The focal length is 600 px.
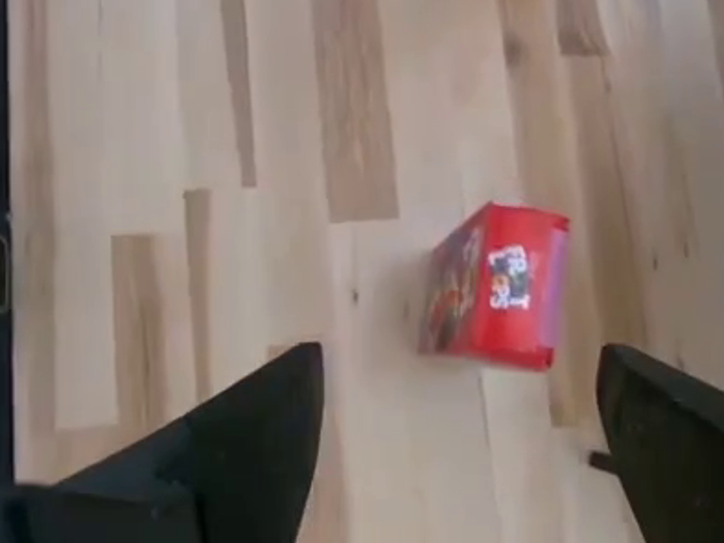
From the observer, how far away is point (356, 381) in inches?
14.34

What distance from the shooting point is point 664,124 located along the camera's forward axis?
420mm

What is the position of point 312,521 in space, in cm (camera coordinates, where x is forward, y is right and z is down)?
(34.9, -2.8, 14.5)

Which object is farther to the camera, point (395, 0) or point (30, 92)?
point (395, 0)

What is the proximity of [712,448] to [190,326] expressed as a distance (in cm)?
32.0

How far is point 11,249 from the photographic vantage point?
350 mm

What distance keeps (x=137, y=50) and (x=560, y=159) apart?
0.28 m

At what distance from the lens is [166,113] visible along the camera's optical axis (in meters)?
0.37

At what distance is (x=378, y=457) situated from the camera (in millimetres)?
360

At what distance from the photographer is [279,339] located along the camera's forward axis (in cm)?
36.2

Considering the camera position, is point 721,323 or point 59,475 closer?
point 59,475

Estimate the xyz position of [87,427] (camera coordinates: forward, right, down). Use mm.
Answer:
(342, -151, 87)

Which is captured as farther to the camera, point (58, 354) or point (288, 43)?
point (288, 43)

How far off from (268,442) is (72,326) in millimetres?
311

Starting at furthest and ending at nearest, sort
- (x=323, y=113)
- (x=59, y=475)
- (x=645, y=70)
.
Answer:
(x=645, y=70)
(x=323, y=113)
(x=59, y=475)

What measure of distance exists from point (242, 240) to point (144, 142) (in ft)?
0.27

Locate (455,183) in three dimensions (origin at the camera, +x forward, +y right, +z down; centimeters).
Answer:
(39.2, 6.3, -5.9)

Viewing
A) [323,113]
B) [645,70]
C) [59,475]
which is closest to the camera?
[59,475]

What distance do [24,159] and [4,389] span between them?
0.13 meters

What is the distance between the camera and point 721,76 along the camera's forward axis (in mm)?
433

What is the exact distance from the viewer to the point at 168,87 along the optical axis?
1.230 ft

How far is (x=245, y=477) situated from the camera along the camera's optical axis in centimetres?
7.0

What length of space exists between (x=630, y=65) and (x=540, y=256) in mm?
251
